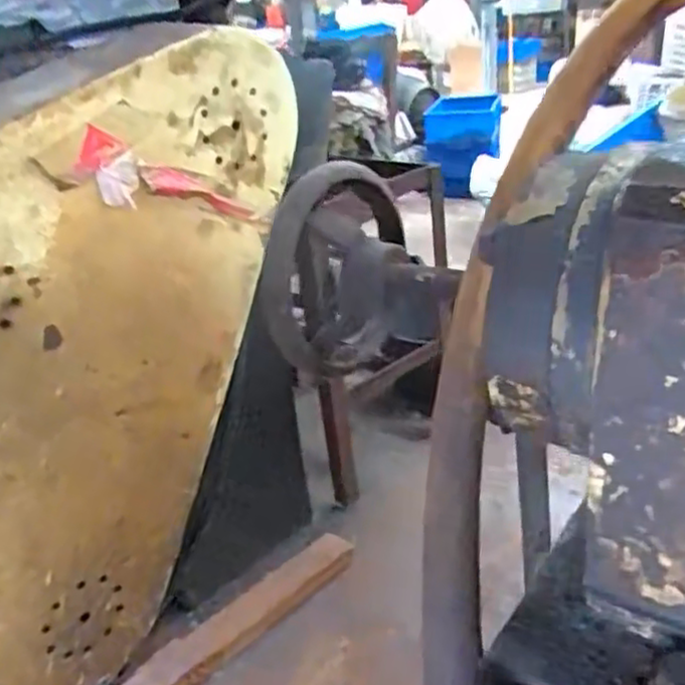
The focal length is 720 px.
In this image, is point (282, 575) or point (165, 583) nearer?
point (165, 583)

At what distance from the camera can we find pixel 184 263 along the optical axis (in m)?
0.909

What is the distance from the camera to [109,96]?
79.9cm

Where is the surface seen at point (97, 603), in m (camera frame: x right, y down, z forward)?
(-0.309, 0.331, 0.922)

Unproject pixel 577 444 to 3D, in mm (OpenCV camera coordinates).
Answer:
(94, 41, 280)

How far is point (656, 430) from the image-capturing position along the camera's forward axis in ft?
0.811

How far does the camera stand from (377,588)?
4.245 feet

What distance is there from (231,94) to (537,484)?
1.977 ft

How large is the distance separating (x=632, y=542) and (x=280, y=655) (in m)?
1.044

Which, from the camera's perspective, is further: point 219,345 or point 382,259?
point 219,345

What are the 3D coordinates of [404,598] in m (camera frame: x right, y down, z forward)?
(0.113, 0.463, 1.279)

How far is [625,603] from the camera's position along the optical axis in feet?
0.926

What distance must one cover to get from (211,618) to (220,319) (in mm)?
578

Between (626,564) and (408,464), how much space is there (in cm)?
143.2

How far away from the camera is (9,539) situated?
0.818 meters

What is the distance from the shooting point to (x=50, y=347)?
0.809 meters

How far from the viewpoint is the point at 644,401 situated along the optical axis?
0.807 ft

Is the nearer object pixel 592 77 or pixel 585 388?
pixel 585 388

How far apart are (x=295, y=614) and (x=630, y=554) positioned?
107.7 cm

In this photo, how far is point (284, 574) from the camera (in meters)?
1.308

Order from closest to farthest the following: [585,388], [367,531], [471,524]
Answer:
[585,388] → [471,524] → [367,531]

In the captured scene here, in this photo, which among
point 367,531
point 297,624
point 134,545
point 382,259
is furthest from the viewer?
point 367,531

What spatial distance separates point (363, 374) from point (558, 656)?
47.75 inches
